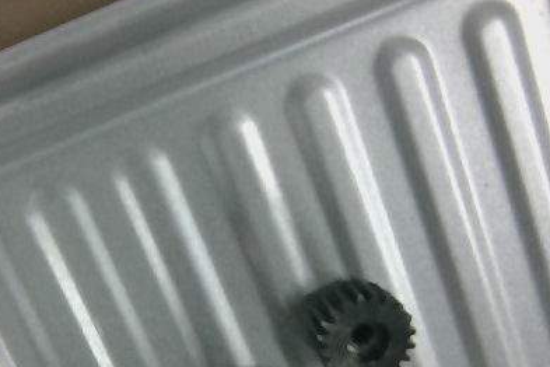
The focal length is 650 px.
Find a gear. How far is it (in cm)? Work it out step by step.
Position in the image: (361, 325)
Endpoints: (317, 344), (411, 317)
Size in pixels = √((411 - 317)² + (344 - 317)²) = 98 px
Actual size ≈ 2.1 cm
Depth = focal length · actual size / size in pixels = 650 · 2.1 / 98 = 13.9 cm
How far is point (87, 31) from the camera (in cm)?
13.4
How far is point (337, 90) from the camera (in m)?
0.14
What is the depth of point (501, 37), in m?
0.14
